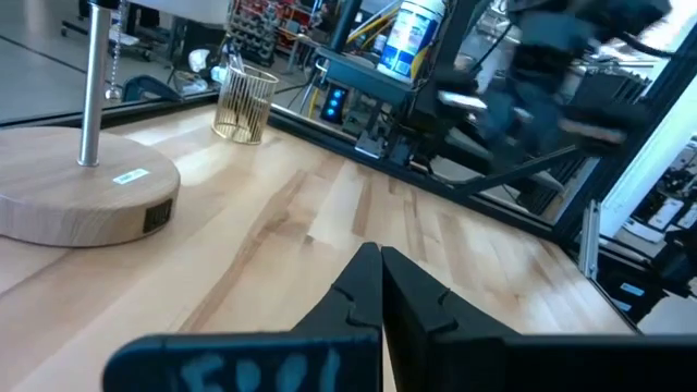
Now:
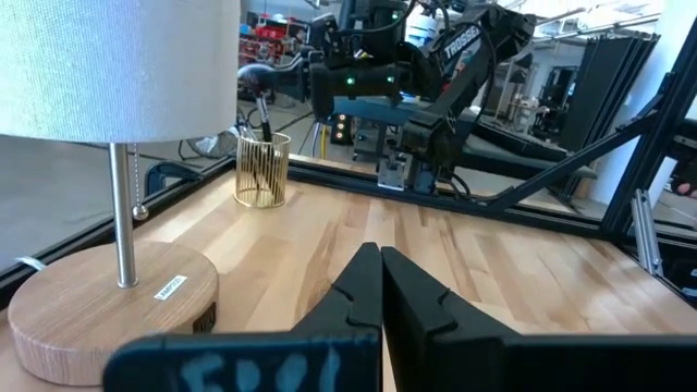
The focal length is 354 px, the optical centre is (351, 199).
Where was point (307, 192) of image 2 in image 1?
[285, 139]
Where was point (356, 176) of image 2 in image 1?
[336, 137]
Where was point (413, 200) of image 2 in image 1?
[385, 170]
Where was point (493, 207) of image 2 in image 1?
[458, 191]
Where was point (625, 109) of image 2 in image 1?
hidden
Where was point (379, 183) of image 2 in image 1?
[357, 147]
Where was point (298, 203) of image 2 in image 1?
[274, 146]
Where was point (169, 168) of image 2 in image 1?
[150, 83]
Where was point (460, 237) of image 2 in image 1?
[421, 210]
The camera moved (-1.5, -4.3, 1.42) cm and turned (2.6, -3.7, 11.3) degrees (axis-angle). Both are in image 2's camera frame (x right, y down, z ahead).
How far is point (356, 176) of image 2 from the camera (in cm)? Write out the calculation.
Same point in image 1: (336, 137)
Lens distortion: small
With the camera's turn undone = (336, 137) rotated by (-2.6, 3.7, -11.3) degrees = (349, 155)
Disparity in y = 155 - 176 = -21 px
Pixels from centre = 155 - 199 = -44 px
Depth = (focal length * move down - pixels from centre * move ahead) / disparity = (354 * (-4.3) - (-44) * 1.42) / (-21) = (-1522.2 - (-62.48)) / (-21) = -1459.72 / (-21) = 69.5 cm
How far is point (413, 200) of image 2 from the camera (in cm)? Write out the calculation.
Same point in image 1: (385, 170)
Lens distortion: small
With the camera's turn undone = (385, 170) rotated by (-2.6, 3.7, -11.3) degrees = (403, 177)
Disparity in y = 177 - 200 = -23 px
Pixels from centre = 177 - 199 = -22 px
Depth = (focal length * move down - pixels from centre * move ahead) / disparity = (354 * (-4.3) - (-22) * 1.42) / (-23) = (-1522.2 - (-31.24)) / (-23) = -1490.96 / (-23) = 64.8 cm
